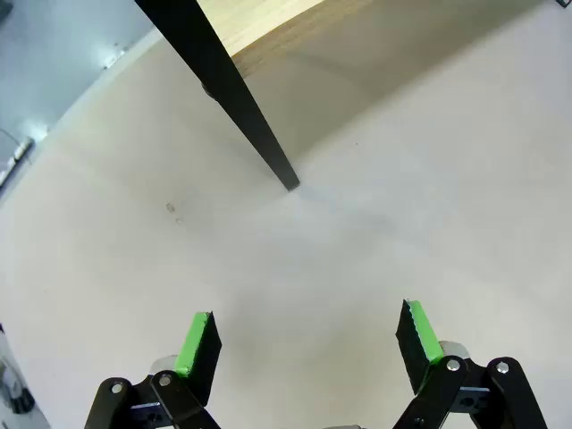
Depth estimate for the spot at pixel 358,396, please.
About 22.1 cm

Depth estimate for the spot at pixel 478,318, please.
About 21.3 cm

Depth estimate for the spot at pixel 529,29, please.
About 22.9 cm

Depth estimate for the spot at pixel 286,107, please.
About 25.6 cm

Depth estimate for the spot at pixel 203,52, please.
About 8.2 cm

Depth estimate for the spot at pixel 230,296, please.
About 24.5 cm

